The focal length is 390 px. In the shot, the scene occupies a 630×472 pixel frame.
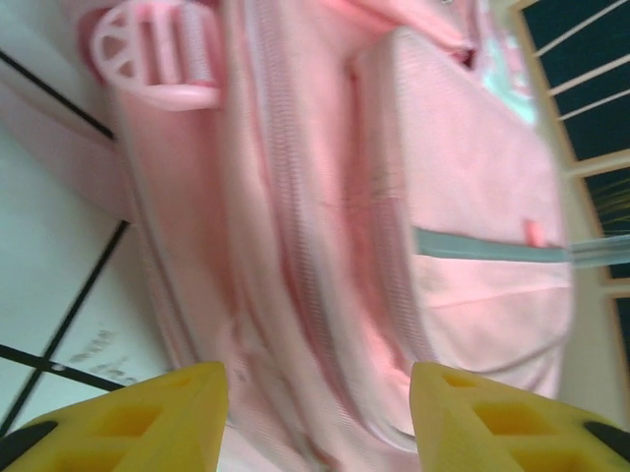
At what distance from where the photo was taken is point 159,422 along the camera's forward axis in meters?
0.065

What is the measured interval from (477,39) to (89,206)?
0.238 metres

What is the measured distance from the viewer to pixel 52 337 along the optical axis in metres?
0.150

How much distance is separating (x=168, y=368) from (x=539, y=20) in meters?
0.585

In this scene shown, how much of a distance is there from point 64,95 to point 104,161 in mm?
32

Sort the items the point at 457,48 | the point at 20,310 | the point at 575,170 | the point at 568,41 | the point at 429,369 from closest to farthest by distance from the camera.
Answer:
the point at 429,369 → the point at 20,310 → the point at 457,48 → the point at 568,41 → the point at 575,170

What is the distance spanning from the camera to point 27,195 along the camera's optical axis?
0.152m

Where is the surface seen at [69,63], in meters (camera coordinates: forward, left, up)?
(0.173, 0.110, 0.079)

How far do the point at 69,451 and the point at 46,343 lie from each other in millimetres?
111

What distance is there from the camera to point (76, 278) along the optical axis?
0.160 meters

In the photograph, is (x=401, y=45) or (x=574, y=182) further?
(x=574, y=182)

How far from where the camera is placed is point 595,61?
0.523 metres

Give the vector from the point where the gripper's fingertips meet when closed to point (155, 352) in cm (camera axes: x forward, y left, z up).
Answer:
(8.5, 7.4, -1.9)

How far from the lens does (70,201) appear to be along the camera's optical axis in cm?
16.4

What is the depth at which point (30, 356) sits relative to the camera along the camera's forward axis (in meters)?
0.144

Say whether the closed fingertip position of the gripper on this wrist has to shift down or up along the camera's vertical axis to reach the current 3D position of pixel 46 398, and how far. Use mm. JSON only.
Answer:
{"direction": "down", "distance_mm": 26}

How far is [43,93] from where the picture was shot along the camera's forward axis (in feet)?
0.536

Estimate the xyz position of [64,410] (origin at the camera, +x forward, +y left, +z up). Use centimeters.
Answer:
(6.9, 4.4, -3.1)

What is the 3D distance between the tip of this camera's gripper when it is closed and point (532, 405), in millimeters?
45

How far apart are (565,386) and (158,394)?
87.0 cm

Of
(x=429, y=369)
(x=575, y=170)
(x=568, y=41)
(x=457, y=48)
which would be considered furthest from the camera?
(x=575, y=170)

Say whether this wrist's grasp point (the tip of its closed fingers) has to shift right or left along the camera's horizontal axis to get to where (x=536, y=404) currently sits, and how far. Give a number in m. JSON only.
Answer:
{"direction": "right", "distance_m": 0.039}

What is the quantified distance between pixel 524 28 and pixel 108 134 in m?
0.543

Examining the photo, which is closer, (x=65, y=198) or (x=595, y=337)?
(x=65, y=198)

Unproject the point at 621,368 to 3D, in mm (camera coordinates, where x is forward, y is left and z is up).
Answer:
(709, -567, -239)

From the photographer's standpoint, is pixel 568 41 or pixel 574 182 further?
pixel 574 182

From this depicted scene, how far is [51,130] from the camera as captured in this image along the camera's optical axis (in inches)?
6.41
